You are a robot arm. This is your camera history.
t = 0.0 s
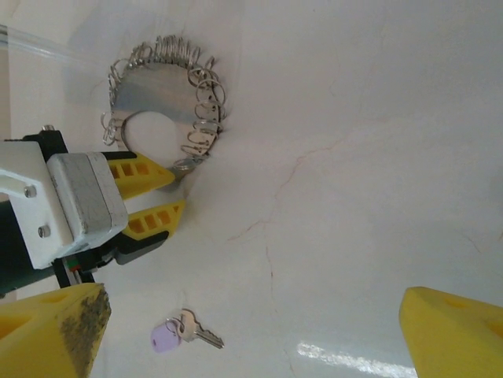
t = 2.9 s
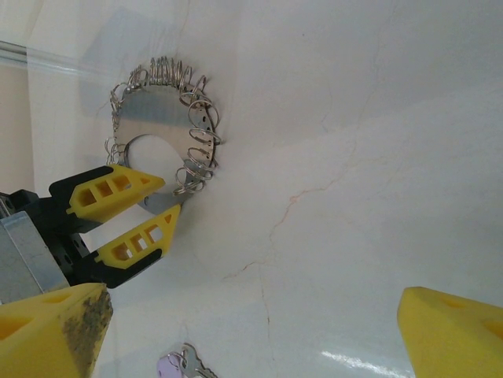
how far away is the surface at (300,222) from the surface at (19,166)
Best guess: 0.784 m.
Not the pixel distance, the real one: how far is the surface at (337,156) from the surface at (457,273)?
They're about 0.070 m apart.
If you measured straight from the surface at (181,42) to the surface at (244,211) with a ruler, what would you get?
I get 0.150 m.
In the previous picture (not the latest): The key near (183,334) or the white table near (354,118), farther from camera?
I'd go with the key.
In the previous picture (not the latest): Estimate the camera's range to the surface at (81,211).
Maybe 0.136 m.
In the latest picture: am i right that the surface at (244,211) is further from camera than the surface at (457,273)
yes
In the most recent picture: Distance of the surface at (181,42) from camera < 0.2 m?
no
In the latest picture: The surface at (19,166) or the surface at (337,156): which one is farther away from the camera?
The surface at (19,166) lies farther out.
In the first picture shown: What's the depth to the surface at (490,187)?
About 0.128 m from the camera.
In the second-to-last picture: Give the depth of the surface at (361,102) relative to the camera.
0.163 m or so.
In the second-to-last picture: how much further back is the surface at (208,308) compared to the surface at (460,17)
0.107 m farther.
